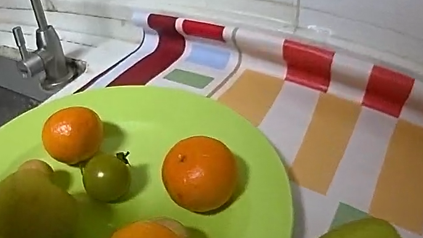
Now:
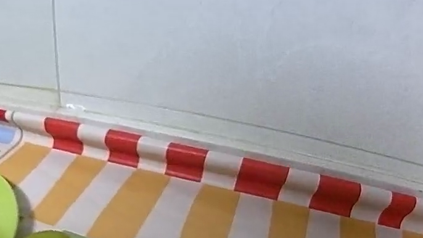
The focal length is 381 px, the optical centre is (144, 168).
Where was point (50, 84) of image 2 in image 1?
out of view
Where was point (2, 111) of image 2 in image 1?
[216, 28]
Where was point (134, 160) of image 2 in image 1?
[397, 107]
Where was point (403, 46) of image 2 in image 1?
out of view
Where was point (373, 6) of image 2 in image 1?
out of view
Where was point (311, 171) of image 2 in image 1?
out of view
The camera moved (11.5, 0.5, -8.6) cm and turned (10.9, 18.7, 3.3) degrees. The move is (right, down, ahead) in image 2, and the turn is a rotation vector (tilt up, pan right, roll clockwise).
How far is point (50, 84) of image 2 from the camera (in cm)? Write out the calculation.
Match in image 1: out of view, so can't triangulate
Estimated depth ≈ 40.7 cm
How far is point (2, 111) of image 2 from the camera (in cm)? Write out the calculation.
Match in image 1: (216, 28)
Lens distortion: too large to triangulate
Estimated depth ≈ 41.5 cm
